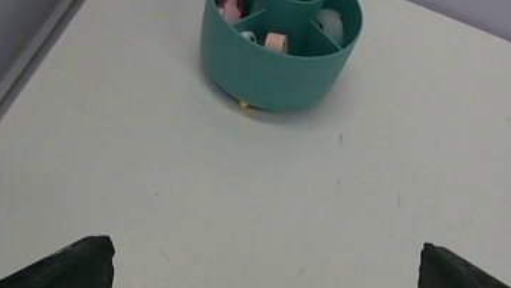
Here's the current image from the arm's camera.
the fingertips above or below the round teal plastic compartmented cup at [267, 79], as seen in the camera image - below
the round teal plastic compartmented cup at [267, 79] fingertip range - 38 cm
